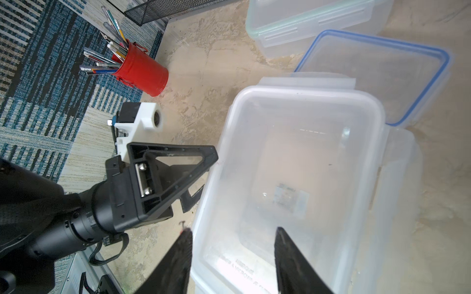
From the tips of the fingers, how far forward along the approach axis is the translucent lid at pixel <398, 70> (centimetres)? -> 18 cm
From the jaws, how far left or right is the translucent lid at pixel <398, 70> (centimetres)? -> 22 cm to the right
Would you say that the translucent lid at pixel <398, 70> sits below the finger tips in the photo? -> no
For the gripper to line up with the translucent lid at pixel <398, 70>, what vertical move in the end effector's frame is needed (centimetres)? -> 7 cm up
